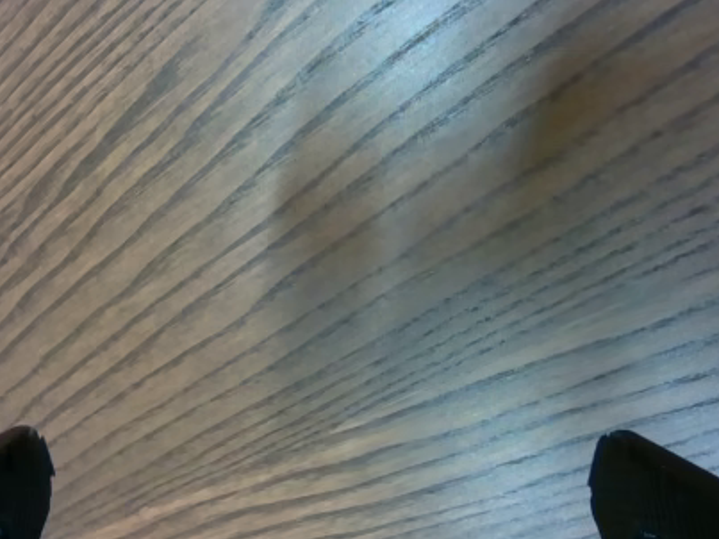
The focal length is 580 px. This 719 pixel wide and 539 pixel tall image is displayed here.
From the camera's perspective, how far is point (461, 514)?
0.621ft

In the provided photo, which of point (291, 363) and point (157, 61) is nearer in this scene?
point (157, 61)

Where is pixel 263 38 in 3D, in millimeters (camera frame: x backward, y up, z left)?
(-148, 60, 25)

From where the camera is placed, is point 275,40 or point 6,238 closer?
point 275,40

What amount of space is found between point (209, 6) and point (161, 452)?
154mm

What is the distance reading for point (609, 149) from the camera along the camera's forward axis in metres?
0.140

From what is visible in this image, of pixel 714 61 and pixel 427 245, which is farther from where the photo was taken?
pixel 427 245

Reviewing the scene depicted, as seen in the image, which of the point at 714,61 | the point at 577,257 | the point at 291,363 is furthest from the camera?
the point at 291,363

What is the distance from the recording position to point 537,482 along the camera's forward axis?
0.586ft

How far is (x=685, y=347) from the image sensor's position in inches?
6.05

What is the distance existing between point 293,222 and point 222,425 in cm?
8.1

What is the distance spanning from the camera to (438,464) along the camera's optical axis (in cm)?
18.4

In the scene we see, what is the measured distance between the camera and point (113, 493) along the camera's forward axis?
22.5 cm

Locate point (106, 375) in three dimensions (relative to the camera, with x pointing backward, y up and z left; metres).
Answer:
(-0.203, -0.038, 0.091)

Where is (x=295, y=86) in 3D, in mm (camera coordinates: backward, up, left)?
(-151, 48, 17)

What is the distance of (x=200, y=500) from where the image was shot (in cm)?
21.4

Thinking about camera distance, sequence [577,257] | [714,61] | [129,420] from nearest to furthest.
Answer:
[714,61] < [577,257] < [129,420]

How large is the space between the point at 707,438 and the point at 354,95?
0.130m

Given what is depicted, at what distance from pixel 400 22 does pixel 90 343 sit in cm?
14.9

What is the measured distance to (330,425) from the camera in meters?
0.188

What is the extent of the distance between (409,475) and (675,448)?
0.249 feet

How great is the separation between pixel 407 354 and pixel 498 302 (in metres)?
0.031

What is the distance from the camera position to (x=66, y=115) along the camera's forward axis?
0.169 m
